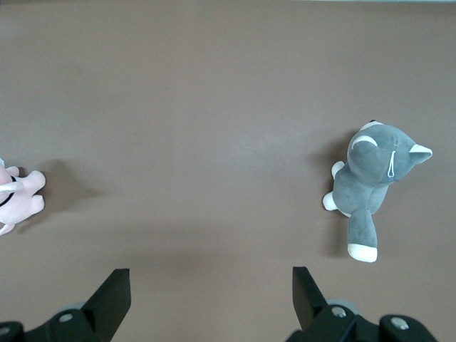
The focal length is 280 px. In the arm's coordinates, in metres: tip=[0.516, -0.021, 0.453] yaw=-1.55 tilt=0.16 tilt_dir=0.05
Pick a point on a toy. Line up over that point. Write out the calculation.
Toy: at (383, 153)
Where the gripper would land: (224, 207)
Error right in the picture ≈ 0.282 m
Error up in the picture ≈ 0.102 m
Picture right, in the arm's axes = (cos(yaw), sin(yaw)) = (cos(-1.55), sin(-1.55)) = (0.021, -1.000)
Picture up, in the arm's axes = (-sin(yaw), cos(yaw)) = (1.000, 0.021)
Move = error right · picture right + error up · picture up = 0.282 · (0.021, -1.000) + 0.102 · (1.000, 0.021) = (0.108, -0.280) m
New position = tip + move = (0.516, -0.021) + (0.108, -0.280) = (0.624, -0.301) m
Distance to move = √(0.108² + (-0.280)²) = 0.300 m
Already lined up (within 0.02 m)? 0.300 ≥ 0.02, so no
